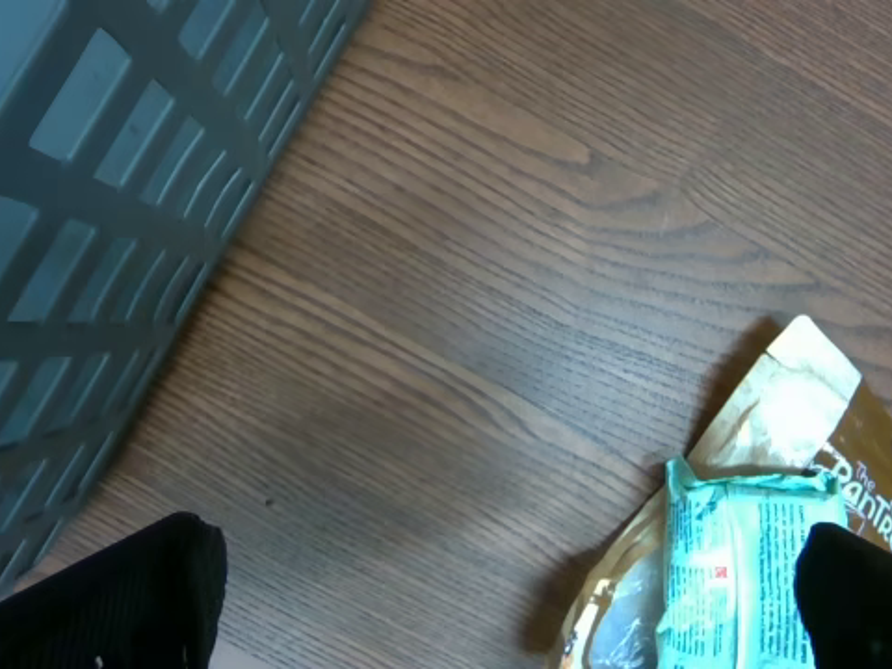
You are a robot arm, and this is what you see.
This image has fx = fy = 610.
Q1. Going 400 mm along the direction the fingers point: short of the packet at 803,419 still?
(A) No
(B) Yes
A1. A

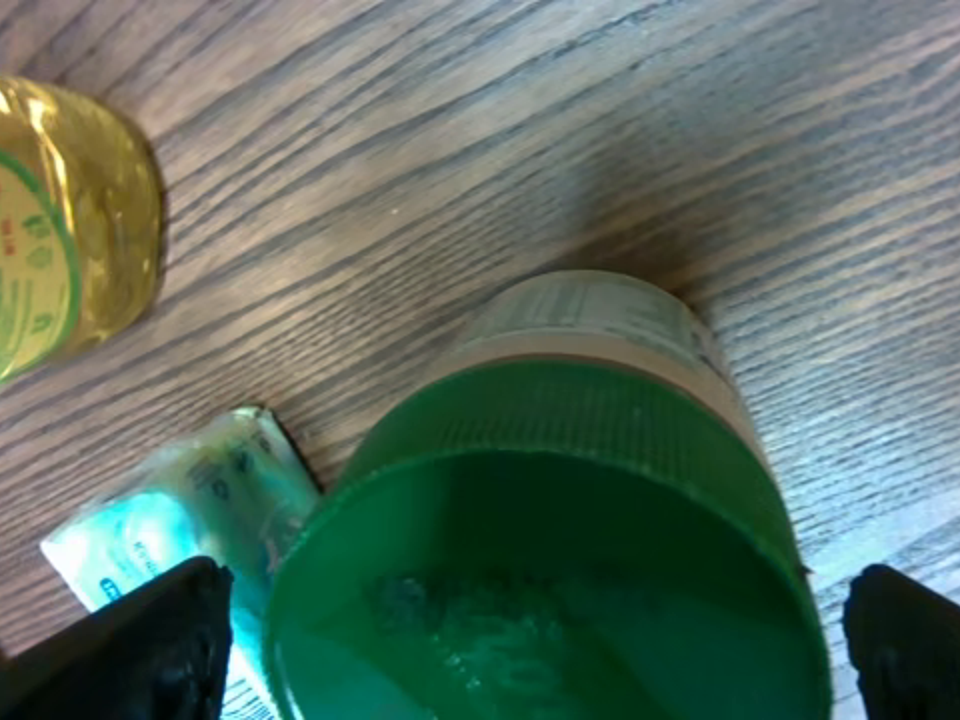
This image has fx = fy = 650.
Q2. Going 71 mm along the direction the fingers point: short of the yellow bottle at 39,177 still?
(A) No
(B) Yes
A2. A

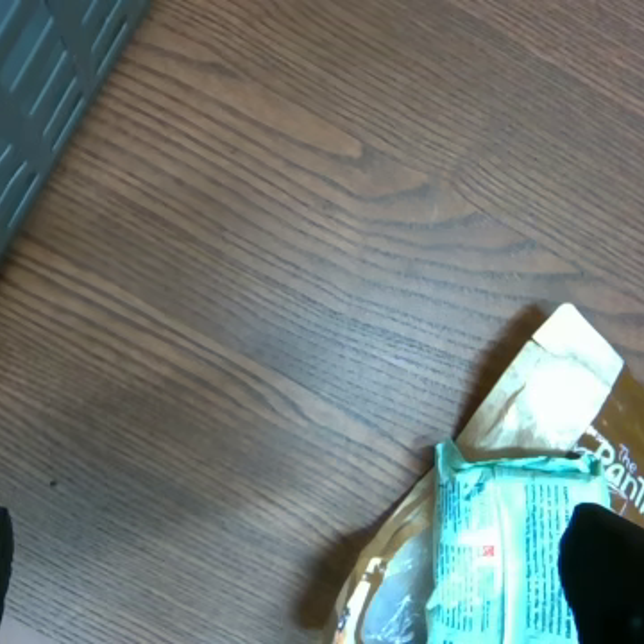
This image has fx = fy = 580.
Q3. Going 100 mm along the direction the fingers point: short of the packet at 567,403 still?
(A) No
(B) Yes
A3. B

